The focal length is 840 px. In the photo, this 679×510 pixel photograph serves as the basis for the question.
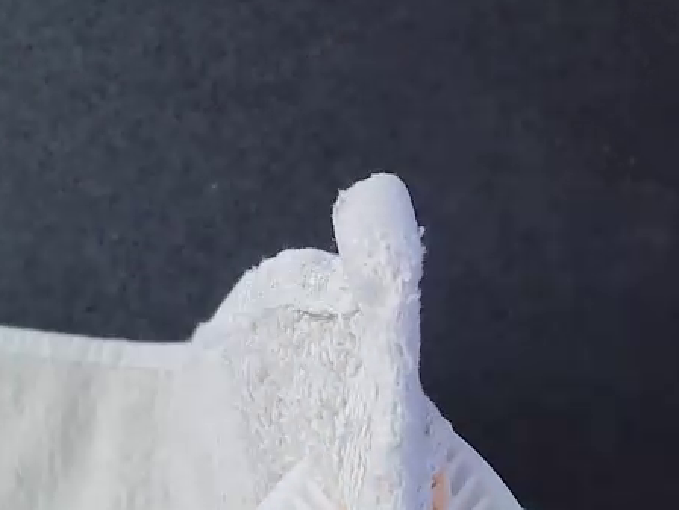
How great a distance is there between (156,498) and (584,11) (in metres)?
0.21

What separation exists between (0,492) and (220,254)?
0.12 m

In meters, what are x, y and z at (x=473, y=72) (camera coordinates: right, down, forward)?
(0.042, -0.059, 0.260)

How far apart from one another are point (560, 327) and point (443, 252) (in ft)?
0.14

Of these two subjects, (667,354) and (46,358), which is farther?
(46,358)

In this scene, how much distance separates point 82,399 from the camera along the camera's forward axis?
27.4cm

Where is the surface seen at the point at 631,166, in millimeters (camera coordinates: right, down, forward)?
(86, -28, 236)

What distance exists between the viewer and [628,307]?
226mm

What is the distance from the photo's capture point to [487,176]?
249mm

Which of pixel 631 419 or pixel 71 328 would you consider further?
pixel 71 328

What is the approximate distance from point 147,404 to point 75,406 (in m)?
0.03

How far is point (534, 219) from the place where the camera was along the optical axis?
0.24 metres

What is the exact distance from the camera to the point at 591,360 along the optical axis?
0.741 ft

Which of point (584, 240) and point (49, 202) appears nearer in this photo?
point (584, 240)

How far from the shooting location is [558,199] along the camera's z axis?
0.24m

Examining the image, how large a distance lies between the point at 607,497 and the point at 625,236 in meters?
0.07

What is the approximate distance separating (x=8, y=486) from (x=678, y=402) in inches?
9.00

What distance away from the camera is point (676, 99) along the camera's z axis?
0.24 m

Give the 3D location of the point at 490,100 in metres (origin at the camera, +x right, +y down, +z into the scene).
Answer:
(0.047, -0.049, 0.256)

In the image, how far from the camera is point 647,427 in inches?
8.50

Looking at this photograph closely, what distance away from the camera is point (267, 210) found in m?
0.27
